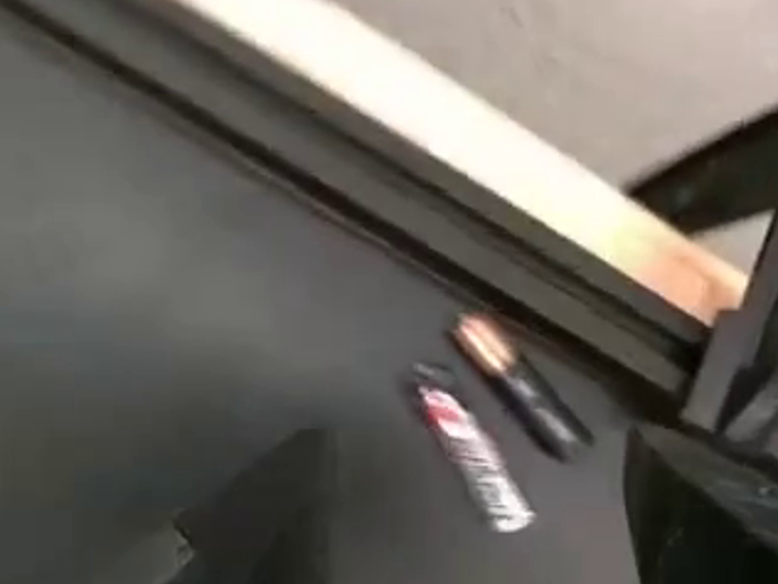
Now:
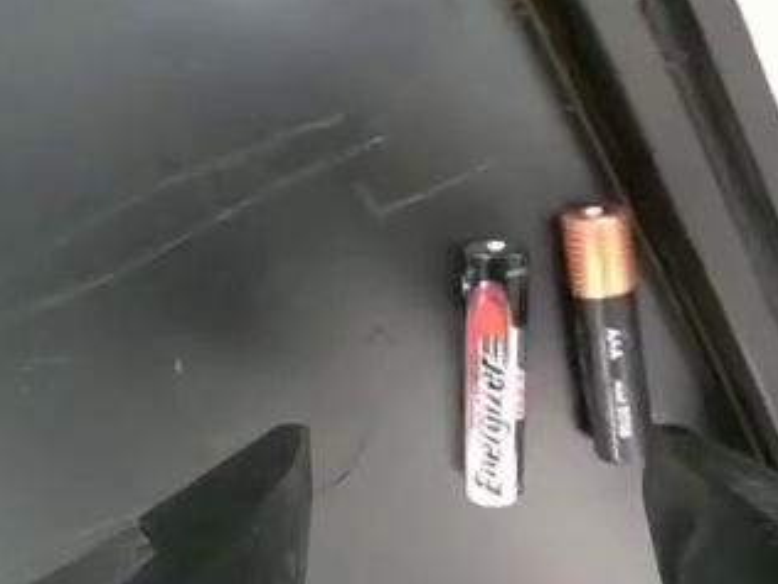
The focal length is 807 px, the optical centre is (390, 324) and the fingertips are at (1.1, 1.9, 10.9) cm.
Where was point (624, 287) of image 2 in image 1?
[510, 351]
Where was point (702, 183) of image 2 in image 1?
[515, 272]
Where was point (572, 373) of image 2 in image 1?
[520, 419]
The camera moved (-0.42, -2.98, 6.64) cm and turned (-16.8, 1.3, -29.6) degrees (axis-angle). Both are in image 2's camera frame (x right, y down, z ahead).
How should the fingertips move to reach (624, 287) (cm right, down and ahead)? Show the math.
In image 1: (510, 351)
Lens distortion: small
Without the rotation = (510, 351) rotated by (16.8, -1.3, 29.6) degrees = (526, 174)
Parallax in y = 174 − 287 = -113 px
Pixels from centre = 174 − 324 = -150 px
Depth = (focal length × move down − pixels from centre × move ahead) / parallax = (807 × (-2.98) − (-150) × 6.64) / (-113) = (-2404.86 − (-996)) / (-113) = -1408.86 / (-113) = 12.5 cm
Right of the camera = (x − centre x) × depth / focal length = (624 − 390) × 12.5 / 807 = 3.6 cm
Down from the camera = (y − centre y) × depth / focal length = (287 − 324) × 12.5 / 807 = -0.6 cm
Offset = (right, down, depth) − fingertips = (3.6, -0.6, 12.5) − (1.1, 1.9, 10.9) = (2.5, -2.5, 1.6) cm
Would closing now pinch that exact spot? no
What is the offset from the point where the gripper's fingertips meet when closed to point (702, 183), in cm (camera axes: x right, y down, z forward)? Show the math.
In image 1: (515, 272)
Lens distortion: small
Without the rotation = (515, 272) rotated by (16.8, -1.3, 29.6) degrees = (575, 104)
Parallax in x = 575 − 702 = -127 px
Pixels from centre = 575 − 390 = 185 px
Depth = (focal length × move right − pixels from centre × move ahead) / parallax = (807 × (-0.42) − 185 × 6.64) / (-127) = (-338.94 − 1228.4) / (-127) = -1567.34 / (-127) = 12.3 cm
Right of the camera = (x − centre x) × depth / focal length = (702 − 390) × 12.3 / 807 = 4.8 cm
Down from the camera = (y − centre y) × depth / focal length = (183 − 324) × 12.3 / 807 = -2.1 cm
Offset = (right, down, depth) − fingertips = (4.8, -2.1, 12.3) − (1.1, 1.9, 10.9) = (3.7, -4.0, 1.4) cm
Would closing now pinch that exact spot? no
